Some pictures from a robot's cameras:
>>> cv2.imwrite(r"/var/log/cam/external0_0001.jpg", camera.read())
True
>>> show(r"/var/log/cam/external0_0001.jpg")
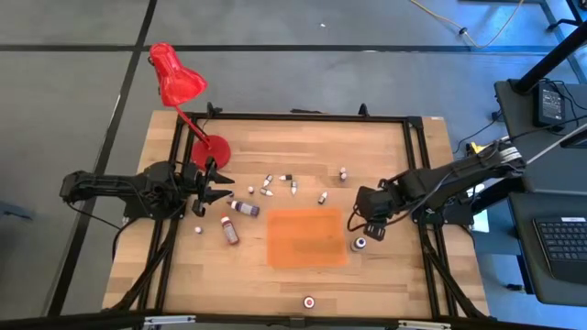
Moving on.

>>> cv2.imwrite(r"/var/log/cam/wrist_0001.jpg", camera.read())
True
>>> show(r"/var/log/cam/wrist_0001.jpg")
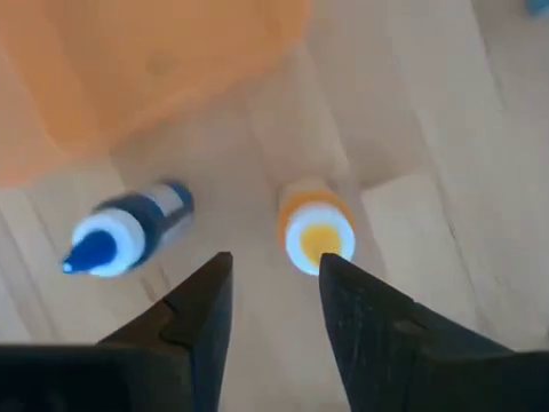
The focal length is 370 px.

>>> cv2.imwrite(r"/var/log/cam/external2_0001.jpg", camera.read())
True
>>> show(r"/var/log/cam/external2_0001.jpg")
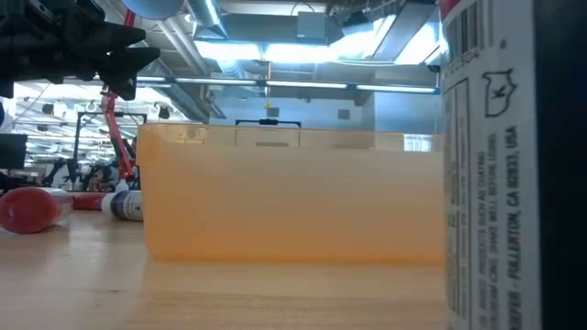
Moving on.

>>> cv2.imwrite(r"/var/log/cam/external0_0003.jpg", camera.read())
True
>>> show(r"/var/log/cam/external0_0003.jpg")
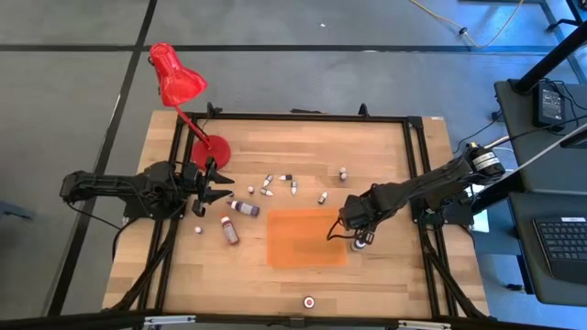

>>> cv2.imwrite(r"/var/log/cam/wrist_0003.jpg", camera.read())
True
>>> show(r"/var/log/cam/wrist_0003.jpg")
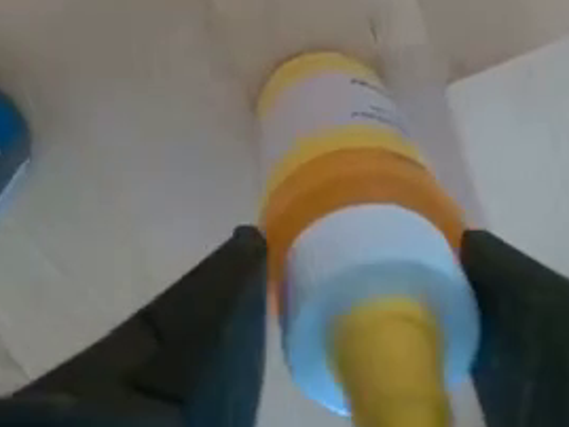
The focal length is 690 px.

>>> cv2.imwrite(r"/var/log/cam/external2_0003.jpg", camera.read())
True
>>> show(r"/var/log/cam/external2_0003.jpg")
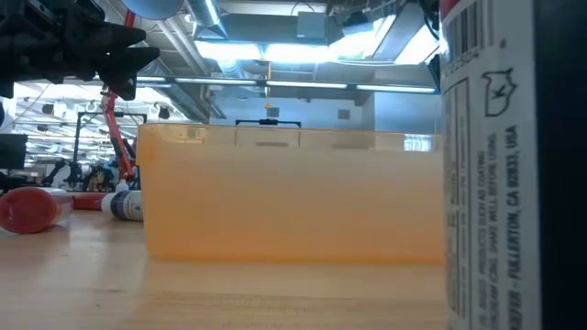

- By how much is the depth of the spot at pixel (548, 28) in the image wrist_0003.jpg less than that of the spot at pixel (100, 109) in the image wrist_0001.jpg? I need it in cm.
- 5.9 centimeters.
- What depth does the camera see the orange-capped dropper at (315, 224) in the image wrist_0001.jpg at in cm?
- 14.8 centimeters.
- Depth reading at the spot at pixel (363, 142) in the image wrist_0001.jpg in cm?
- 23.1 centimeters.
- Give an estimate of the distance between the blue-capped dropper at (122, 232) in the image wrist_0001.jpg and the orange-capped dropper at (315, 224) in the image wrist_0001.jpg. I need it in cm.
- 7.9 centimeters.
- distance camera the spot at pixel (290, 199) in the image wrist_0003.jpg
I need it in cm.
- 10.8 centimeters.
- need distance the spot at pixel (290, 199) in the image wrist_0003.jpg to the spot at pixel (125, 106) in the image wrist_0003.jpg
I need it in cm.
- 7.9 centimeters.
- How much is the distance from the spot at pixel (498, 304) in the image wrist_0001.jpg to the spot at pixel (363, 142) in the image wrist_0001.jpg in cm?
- 13.7 centimeters.
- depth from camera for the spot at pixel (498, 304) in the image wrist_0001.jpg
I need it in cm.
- 24.8 centimeters.
